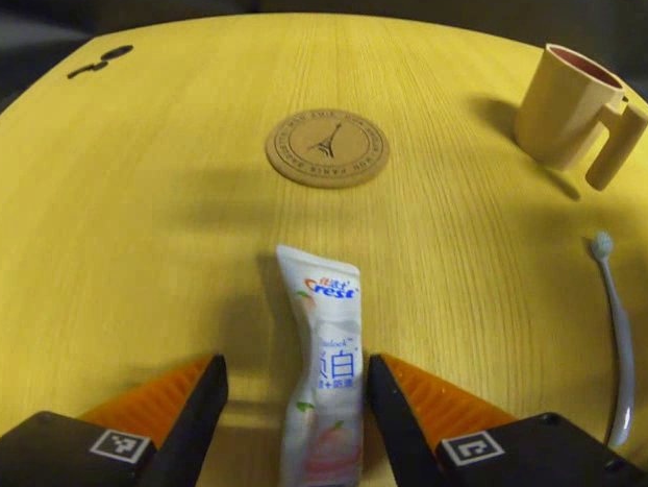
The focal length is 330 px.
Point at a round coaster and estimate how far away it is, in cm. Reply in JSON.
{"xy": [327, 147], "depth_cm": 24.1}
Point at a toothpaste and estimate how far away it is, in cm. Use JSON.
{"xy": [323, 416], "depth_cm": 11.2}
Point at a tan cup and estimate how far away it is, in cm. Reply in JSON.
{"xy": [573, 103], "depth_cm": 17.9}
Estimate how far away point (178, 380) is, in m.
0.115
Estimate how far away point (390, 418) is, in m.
0.100
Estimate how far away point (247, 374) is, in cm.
14.5
